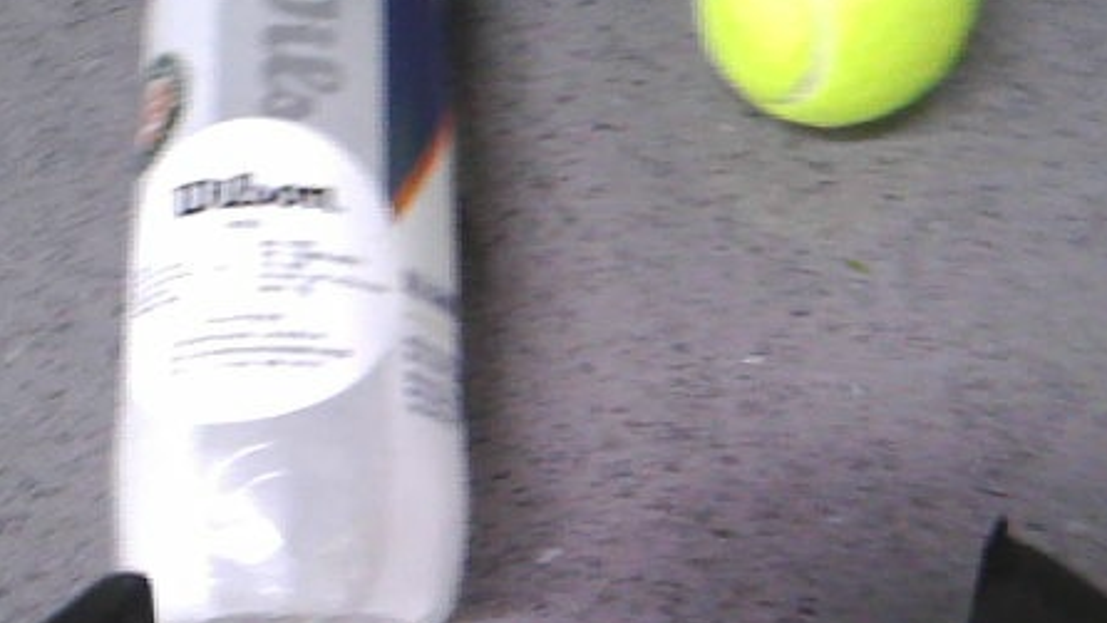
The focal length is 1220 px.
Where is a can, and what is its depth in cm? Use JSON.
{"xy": [289, 428], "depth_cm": 24.1}
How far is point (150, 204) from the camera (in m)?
0.269
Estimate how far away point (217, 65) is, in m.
0.274
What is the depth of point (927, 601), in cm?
28.1
